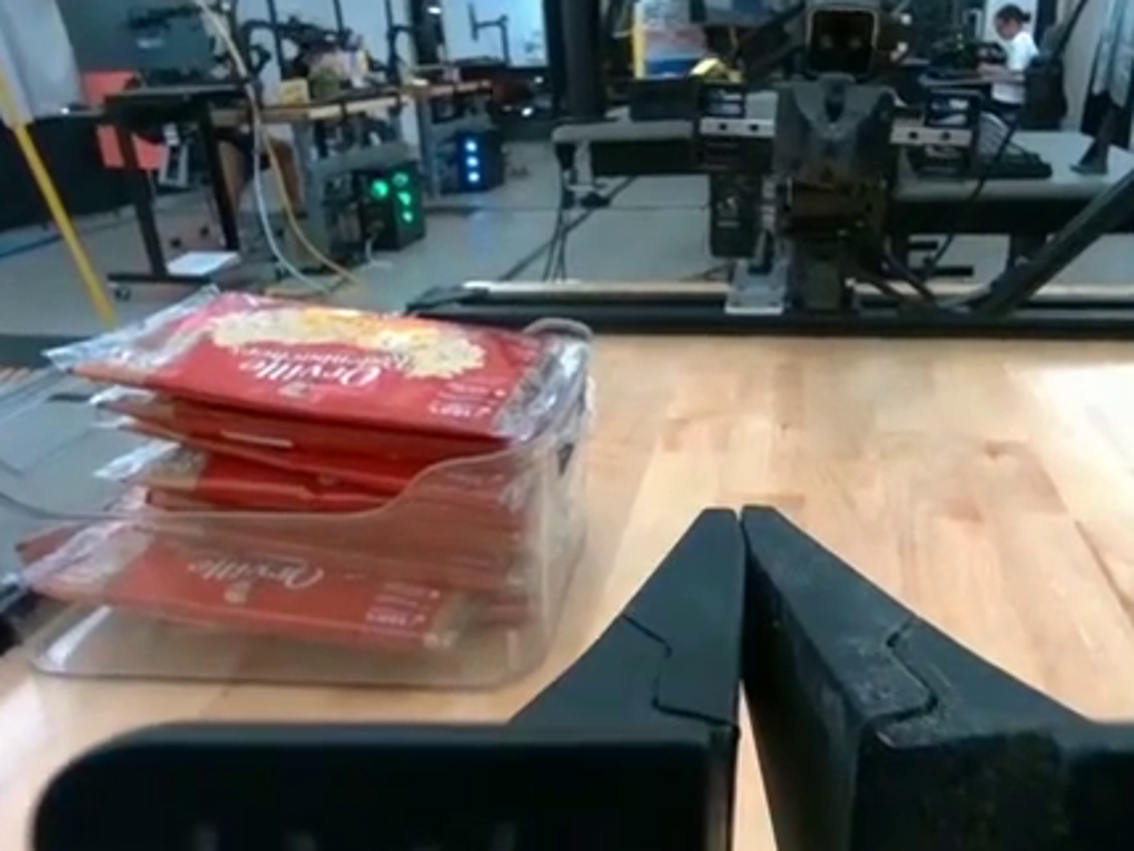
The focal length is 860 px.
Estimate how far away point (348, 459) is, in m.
0.325
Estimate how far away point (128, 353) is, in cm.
32.1
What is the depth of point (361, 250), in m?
4.593
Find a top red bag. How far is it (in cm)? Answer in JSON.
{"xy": [253, 353], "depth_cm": 33.4}
